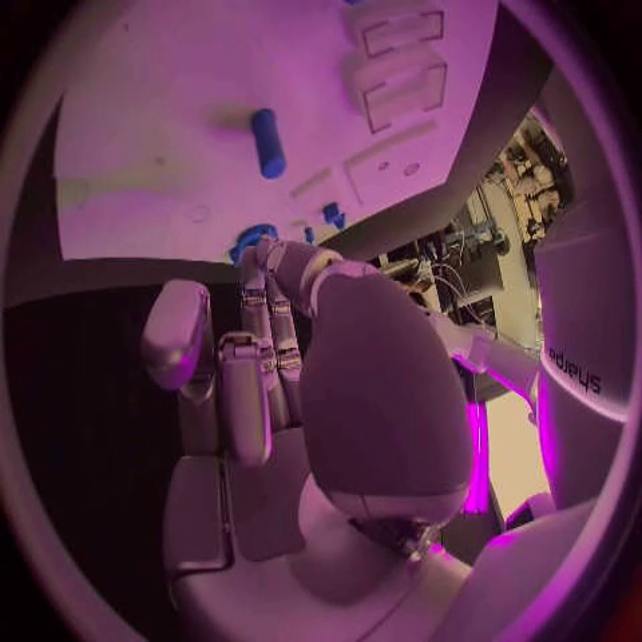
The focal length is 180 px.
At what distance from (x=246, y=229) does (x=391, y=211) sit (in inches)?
10.85

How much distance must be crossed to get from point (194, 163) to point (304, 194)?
12.7cm

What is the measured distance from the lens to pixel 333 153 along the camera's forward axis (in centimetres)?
14.5

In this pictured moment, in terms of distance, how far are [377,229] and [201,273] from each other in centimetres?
38.9

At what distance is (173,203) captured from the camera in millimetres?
119

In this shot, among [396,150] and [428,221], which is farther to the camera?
[428,221]

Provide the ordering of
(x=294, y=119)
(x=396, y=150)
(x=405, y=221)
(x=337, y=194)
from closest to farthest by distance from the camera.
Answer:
(x=294, y=119) → (x=396, y=150) → (x=337, y=194) → (x=405, y=221)

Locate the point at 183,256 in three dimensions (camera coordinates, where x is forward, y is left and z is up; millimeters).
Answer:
(203, 184, 72)

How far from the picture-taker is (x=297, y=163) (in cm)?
14.6

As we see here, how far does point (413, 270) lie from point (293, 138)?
5.587ft

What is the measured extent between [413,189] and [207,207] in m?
0.304

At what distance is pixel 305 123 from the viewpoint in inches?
4.23

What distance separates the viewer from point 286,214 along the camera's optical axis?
0.223 m

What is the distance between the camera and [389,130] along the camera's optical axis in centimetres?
12.6

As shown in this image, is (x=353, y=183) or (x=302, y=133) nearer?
(x=302, y=133)

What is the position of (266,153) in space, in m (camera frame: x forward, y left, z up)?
(0.083, 0.028, 0.077)

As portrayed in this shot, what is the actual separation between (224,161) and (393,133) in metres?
0.157

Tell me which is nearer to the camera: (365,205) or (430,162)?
(430,162)

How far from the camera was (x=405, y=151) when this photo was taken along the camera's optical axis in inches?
6.10

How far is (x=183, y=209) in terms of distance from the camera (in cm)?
13.3

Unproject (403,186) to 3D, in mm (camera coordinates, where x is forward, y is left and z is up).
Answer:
(229, -135, 166)

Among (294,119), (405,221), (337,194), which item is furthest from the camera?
(405,221)

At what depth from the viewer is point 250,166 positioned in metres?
0.128
